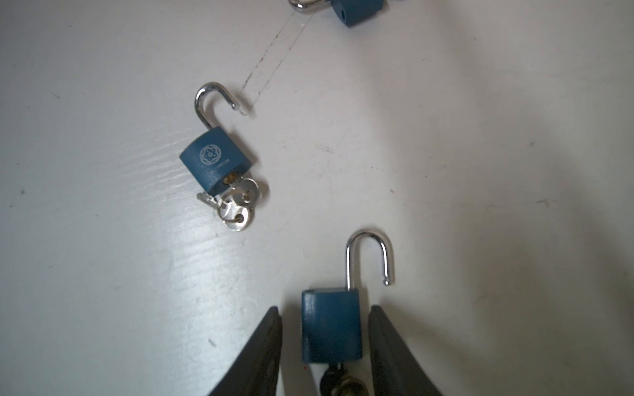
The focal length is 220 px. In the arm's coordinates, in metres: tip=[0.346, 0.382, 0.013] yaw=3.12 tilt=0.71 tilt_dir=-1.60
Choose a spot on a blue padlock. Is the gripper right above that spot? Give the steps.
Blue padlock: pixel (351, 15)
Spot straight below the gripper: (322, 318)
Gap right in the picture ≈ 0.017 m
Gap up in the picture ≈ 0.151 m
Picture right, in the arm's axes = (cos(yaw), sin(yaw)) = (cos(3.12), sin(3.12)) = (-1.000, 0.022)
Picture up, in the arm's axes = (-sin(yaw), cos(yaw)) = (-0.022, -1.000)
Move = gap right × picture right + gap up × picture up = 0.017 × (-1.000, 0.022) + 0.151 × (-0.022, -1.000) = (-0.020, -0.151) m
New position = tip + move = (0.346, 0.382) + (-0.020, -0.151) = (0.326, 0.231) m
Distance to move = √((-0.020)² + (-0.151)²) = 0.152 m
Lined up (within 0.02 m)? 0.152 ≥ 0.02, so no
